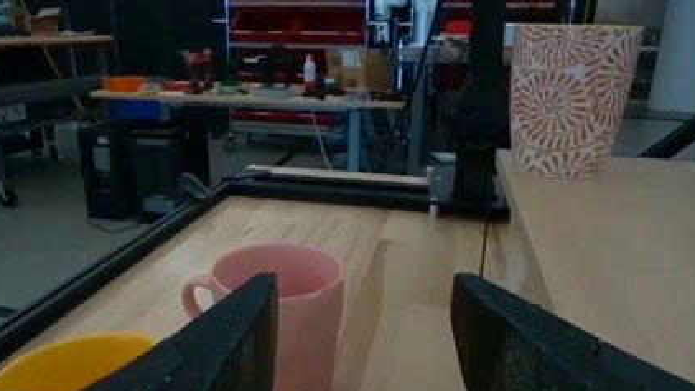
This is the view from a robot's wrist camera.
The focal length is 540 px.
tool tip to the pink mug along axis: 25.4 cm
lateral move to align with the pink mug: left by 2.3 cm
